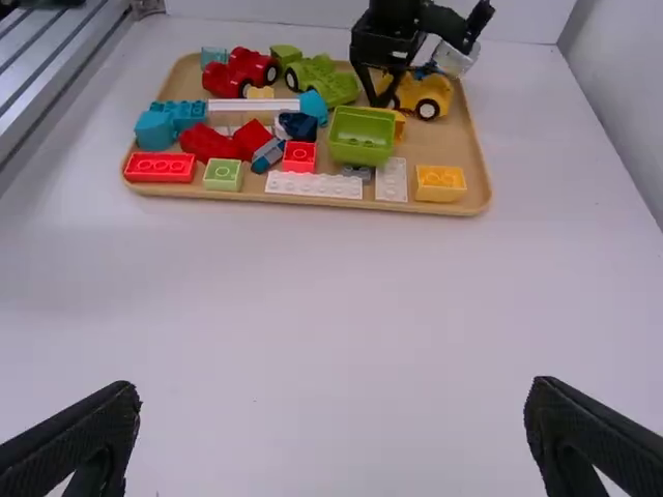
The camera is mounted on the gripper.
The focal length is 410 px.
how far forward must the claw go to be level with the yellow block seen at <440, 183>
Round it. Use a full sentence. In the pointing direction, the distance still to close between the jaws and the yellow block seen at <440, 183> is 0.32 metres.
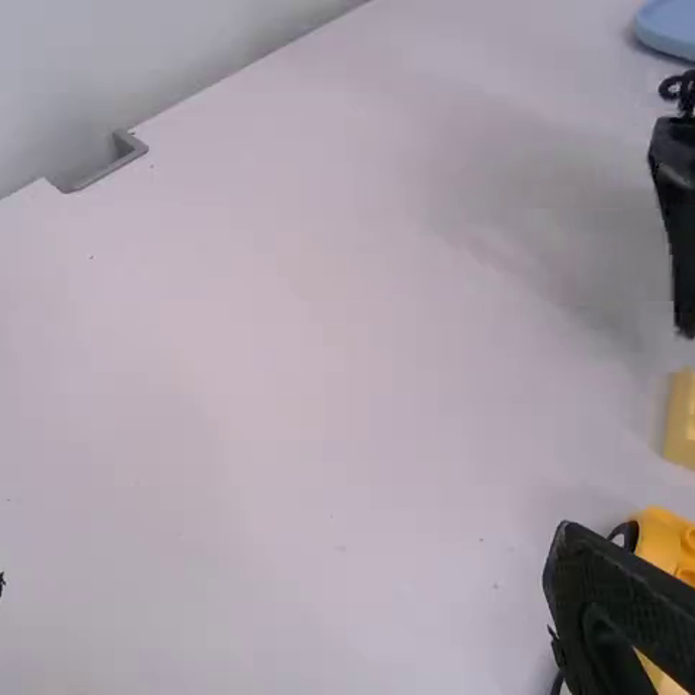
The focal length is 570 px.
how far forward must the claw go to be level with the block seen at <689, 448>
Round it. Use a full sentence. In the pointing direction, the distance still to close between the jaws and the block seen at <689, 448> is 0.12 metres.
